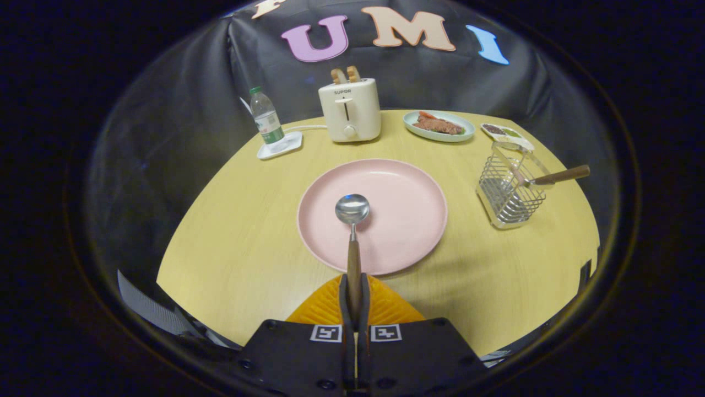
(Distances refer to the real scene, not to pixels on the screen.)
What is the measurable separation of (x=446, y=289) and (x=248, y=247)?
11.70 inches

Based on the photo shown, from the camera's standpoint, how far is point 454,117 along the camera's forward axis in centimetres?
45.8

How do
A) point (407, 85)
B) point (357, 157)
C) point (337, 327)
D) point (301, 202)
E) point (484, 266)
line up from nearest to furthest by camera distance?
point (337, 327), point (484, 266), point (301, 202), point (357, 157), point (407, 85)

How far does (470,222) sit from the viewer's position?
0.233 meters

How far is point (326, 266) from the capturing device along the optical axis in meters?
0.218

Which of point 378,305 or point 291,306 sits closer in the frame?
point 378,305

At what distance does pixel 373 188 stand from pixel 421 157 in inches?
6.23

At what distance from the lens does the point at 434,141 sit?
410mm

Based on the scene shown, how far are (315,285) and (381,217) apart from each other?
0.142 metres

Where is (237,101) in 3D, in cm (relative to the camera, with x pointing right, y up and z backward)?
(-57.8, 58.5, -57.8)

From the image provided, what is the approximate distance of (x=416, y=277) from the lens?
190 mm

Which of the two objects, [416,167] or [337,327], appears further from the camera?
[416,167]

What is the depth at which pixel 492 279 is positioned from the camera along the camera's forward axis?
0.162 m

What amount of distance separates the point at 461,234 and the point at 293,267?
0.239m

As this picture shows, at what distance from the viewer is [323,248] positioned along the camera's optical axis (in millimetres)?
227

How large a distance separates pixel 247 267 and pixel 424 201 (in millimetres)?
296

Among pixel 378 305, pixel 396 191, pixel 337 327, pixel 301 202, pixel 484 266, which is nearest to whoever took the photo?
pixel 337 327

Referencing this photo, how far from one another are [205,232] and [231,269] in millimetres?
153

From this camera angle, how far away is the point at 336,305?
0.095 metres

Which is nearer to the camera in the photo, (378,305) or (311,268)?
(378,305)

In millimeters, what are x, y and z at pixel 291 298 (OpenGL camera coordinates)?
(-81, -133, -188)

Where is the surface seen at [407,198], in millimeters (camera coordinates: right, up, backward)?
(81, 13, -274)

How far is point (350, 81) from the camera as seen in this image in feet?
1.179
